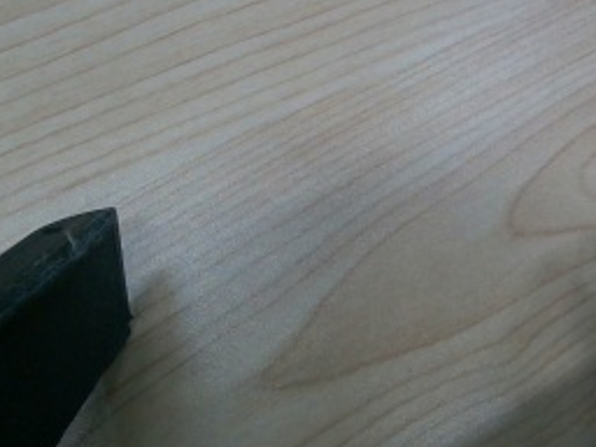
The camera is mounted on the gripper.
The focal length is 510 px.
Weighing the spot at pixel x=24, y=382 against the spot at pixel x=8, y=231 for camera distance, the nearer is the spot at pixel x=24, y=382.
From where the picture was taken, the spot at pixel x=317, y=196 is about 108 mm away.
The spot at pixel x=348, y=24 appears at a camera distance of 126 mm.
